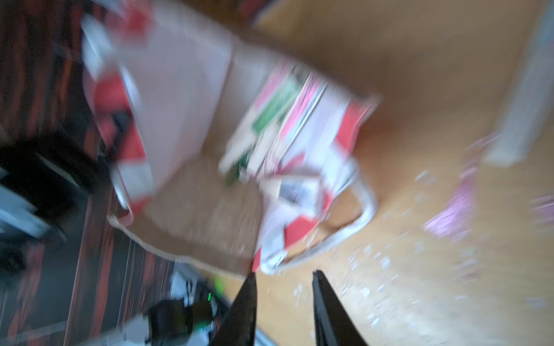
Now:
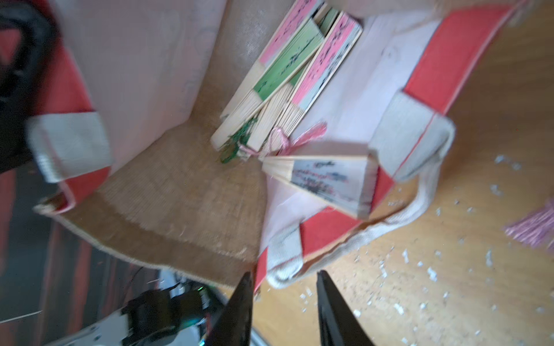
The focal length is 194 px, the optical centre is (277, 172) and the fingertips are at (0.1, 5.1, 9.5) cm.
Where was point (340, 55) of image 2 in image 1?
[310, 107]
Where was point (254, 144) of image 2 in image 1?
[252, 168]
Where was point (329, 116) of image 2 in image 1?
[306, 147]
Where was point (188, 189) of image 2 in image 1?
[202, 205]
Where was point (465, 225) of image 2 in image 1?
[404, 223]
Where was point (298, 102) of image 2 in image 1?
[284, 136]
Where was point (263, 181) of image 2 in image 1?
[259, 197]
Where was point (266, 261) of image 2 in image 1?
[261, 256]
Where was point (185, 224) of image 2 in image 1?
[200, 231]
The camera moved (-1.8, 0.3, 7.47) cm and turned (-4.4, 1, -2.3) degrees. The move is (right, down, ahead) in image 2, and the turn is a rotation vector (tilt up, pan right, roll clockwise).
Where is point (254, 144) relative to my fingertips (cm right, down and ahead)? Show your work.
Match in image 1: (252, 168)
Lens distortion: small
Without the rotation = (252, 168) rotated by (4.4, -1, 2.3) degrees = (249, 152)
Shift in y = 152 - 144 = 8 px, too small to triangulate
Depth by eye ≈ 30.1 cm
Right of the camera ≈ -3.7 cm
Down from the camera ≈ -4.0 cm
Offset = (right, down, depth) - fingertips = (-3.7, -4.0, 30.1) - (0.1, 5.1, 9.5) = (-3.8, -9.1, 20.6) cm
Is that point where the fingertips would close? no
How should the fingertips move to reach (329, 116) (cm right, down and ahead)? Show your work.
Match in image 1: (306, 147)
Lens distortion: small
Without the rotation = (306, 147) rotated by (4.4, -1, 2.3) degrees = (304, 133)
Shift in x = 304 - 329 = -25 px
Pixels from centre = 304 - 277 = 27 px
Depth = (focal length * move right - pixels from centre * move ahead) / shift = (194 * (-1.8) - 27 * 7.47) / (-25) = (-349.2 - 201.69) / (-25) = -550.89 / (-25) = 22.0 cm
Right of the camera ≈ 5.9 cm
Down from the camera ≈ -5.9 cm
Offset = (right, down, depth) - fingertips = (5.9, -5.9, 22.0) - (0.1, 5.1, 9.5) = (5.8, -11.0, 12.5) cm
Is that point where the fingertips would close? no
